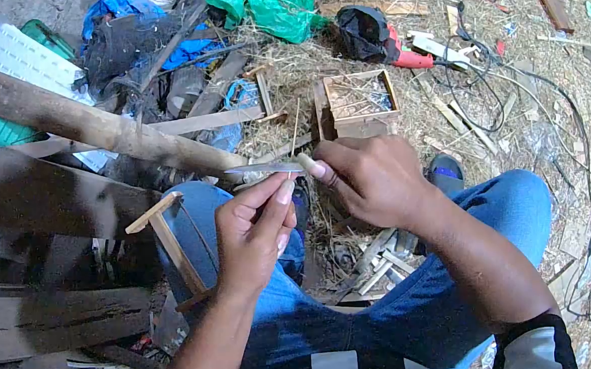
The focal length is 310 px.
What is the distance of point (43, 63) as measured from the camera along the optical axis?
678 mm

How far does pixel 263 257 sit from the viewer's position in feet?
0.927

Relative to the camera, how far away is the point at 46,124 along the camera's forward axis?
0.426 m

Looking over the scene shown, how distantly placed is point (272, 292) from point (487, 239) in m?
0.320

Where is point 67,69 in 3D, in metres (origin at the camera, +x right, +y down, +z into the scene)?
(-0.711, -0.361, 0.736)

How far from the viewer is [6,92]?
1.113ft

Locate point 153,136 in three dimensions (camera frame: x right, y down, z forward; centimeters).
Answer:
(-31.2, -10.5, 63.2)

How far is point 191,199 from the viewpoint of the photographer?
0.425m

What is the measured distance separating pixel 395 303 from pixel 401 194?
0.272 metres

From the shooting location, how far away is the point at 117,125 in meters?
0.553

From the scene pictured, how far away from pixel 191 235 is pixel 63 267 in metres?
0.603

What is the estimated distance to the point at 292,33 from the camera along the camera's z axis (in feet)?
2.832

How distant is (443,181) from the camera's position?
0.802m

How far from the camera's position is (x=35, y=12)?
67.0 centimetres

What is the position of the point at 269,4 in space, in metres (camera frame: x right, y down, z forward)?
(-0.060, -0.542, 0.824)

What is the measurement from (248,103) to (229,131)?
0.104 meters
